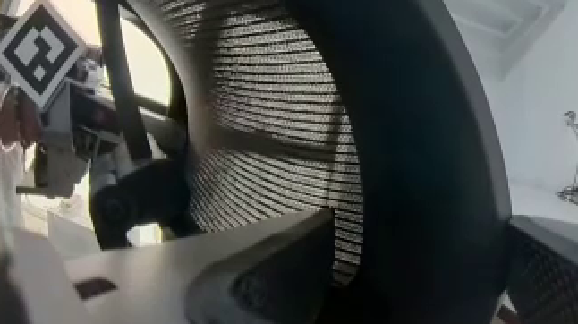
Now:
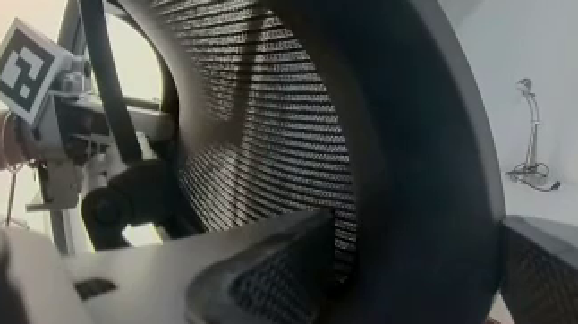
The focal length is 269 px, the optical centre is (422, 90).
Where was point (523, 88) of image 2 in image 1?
[568, 119]
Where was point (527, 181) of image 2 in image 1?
[573, 200]
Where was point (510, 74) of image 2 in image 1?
[558, 108]
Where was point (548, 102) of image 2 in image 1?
out of view
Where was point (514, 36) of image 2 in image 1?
[564, 72]
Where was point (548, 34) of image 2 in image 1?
out of view
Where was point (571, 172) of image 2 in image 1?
out of view
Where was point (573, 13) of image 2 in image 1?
out of view
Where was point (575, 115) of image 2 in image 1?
out of view
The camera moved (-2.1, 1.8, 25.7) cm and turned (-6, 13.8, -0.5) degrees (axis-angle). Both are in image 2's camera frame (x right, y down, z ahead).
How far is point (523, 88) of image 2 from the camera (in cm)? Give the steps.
Match in image 1: (568, 119)
Lens distortion: too large to triangulate
Depth by eye: about 98.6 cm
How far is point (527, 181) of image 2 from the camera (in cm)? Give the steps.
Match in image 1: (573, 200)
Lens distortion: too large to triangulate
Depth by eye: about 104.4 cm
